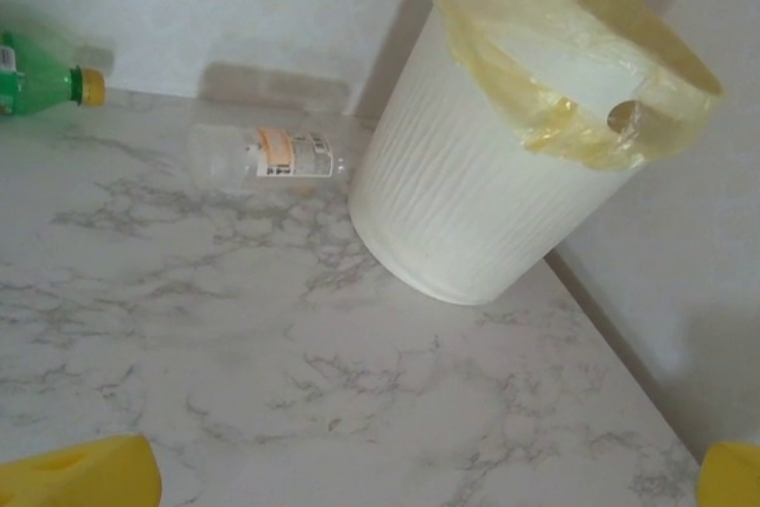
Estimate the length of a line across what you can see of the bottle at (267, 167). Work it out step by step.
Actual span ≈ 5.5 cm
Edges: (266, 189), (269, 129)
Span in pixels = √((269 - 266)² + (189 - 129)²) = 60 px
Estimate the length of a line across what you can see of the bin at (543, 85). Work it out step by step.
Actual span ≈ 37.6 cm
Edges: (354, 225), (637, 0)
Span in pixels = √((637 - 354)² + (225 - 0)²) = 362 px
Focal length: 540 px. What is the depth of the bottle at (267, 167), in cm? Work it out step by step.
Distance = focal length · actual span / span in pixels = 540 · 5.5 / 60 = 49.5 cm
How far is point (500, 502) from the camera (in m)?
0.450
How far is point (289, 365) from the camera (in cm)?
42.7
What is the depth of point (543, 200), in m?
0.458
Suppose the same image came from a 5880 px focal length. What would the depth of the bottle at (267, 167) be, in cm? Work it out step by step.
Distance = focal length · actual span / span in pixels = 5880 · 5.5 / 60 = 539.0 cm
